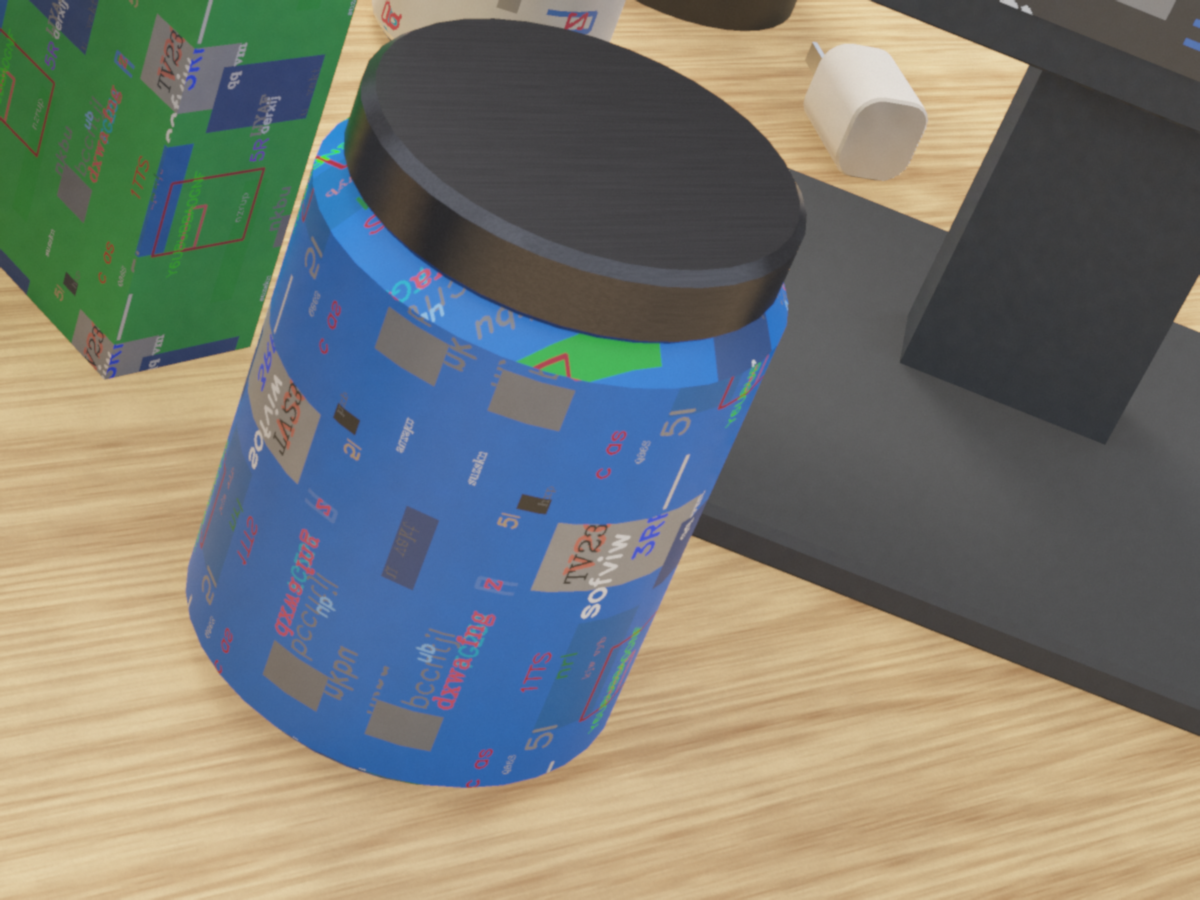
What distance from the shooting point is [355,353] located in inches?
16.81

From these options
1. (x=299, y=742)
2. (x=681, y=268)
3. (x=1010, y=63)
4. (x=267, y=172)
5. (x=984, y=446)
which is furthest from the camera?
(x=1010, y=63)

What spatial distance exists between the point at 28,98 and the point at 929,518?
0.719ft

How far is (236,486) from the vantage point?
46.3cm

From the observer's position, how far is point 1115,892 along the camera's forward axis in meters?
0.519

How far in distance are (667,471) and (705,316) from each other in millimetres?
31

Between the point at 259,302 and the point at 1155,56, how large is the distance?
8.09 inches

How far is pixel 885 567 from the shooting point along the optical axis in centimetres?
56.5

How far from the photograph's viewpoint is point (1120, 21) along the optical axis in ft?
1.868

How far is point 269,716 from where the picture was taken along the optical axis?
0.468 m

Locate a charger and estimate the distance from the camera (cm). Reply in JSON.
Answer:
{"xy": [863, 110], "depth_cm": 71.6}

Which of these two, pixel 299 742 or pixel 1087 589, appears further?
pixel 1087 589

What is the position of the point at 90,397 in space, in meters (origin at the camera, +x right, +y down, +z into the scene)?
(-0.106, -0.011, 0.536)

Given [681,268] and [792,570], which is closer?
[681,268]

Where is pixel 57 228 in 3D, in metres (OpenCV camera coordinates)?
(-0.114, -0.047, 0.542)

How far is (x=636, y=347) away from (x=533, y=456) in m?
0.025

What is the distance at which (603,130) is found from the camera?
44.3cm

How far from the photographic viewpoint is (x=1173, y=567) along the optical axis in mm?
604
